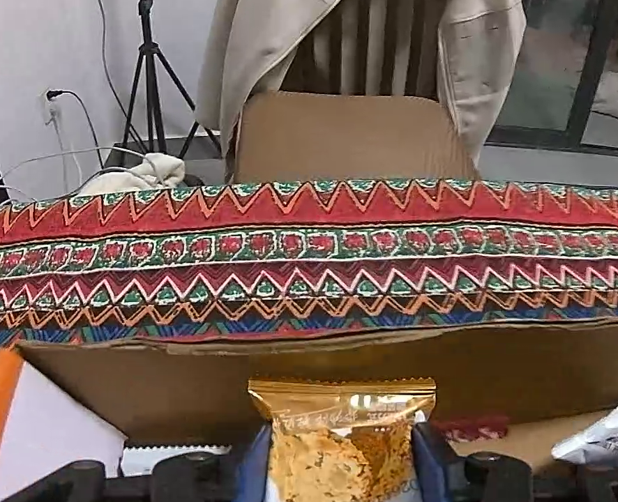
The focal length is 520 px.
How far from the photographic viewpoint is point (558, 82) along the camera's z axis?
186.1 centimetres

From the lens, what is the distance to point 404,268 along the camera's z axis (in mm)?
286

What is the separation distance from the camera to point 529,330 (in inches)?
6.64

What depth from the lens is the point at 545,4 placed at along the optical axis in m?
1.89

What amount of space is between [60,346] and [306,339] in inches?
3.37

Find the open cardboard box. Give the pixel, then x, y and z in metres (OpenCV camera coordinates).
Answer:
[419,361], at (0.038, 0.038, 0.173)

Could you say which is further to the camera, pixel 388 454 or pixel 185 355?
pixel 185 355

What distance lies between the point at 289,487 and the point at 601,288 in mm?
238

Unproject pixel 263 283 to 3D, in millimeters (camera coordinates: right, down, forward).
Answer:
(-24, 17, 276)

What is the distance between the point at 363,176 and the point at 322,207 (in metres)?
0.45

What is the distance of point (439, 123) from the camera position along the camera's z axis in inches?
35.57

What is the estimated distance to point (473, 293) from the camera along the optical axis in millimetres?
272

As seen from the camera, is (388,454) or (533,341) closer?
(388,454)

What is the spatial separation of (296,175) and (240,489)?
2.234ft

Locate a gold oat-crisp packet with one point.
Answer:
(342, 455)

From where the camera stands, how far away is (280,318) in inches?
10.20

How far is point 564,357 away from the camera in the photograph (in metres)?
0.18

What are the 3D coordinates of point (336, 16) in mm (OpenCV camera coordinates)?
(44, -430, 883)

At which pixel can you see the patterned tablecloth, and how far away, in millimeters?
(279, 253), 295 millimeters

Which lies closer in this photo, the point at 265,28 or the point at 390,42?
the point at 265,28
